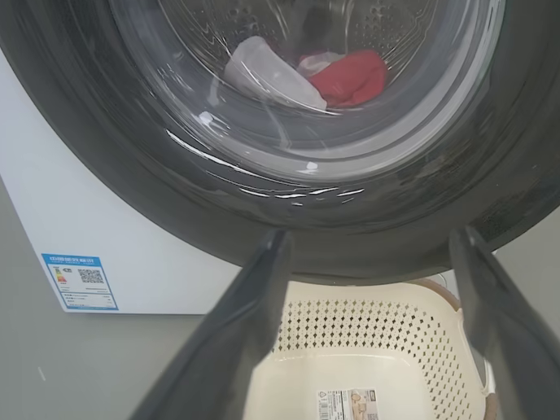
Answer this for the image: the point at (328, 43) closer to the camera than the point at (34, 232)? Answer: yes
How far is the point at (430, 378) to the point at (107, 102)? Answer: 0.492 m
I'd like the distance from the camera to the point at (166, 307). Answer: 0.605 m
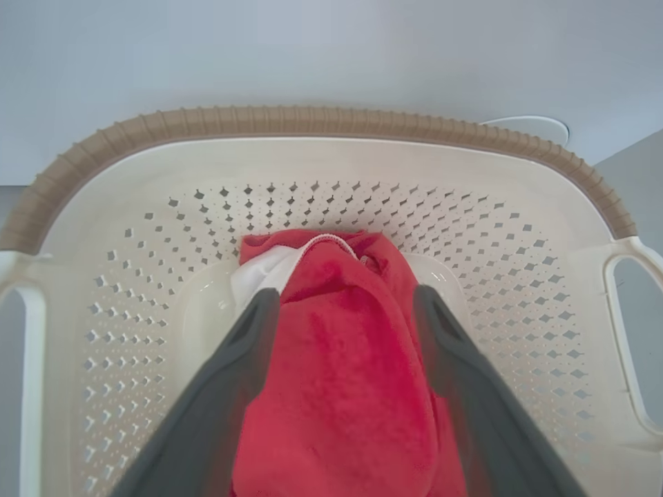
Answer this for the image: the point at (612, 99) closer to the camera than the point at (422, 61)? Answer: no
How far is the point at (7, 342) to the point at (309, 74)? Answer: 0.305 m
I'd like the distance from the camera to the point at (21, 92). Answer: 0.127 m
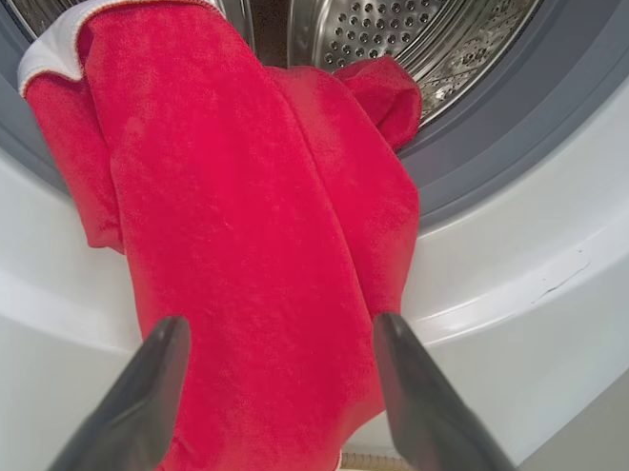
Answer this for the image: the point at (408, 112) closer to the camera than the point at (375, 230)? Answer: no
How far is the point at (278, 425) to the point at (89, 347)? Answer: 0.123 m
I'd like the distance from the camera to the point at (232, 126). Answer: 0.203 m
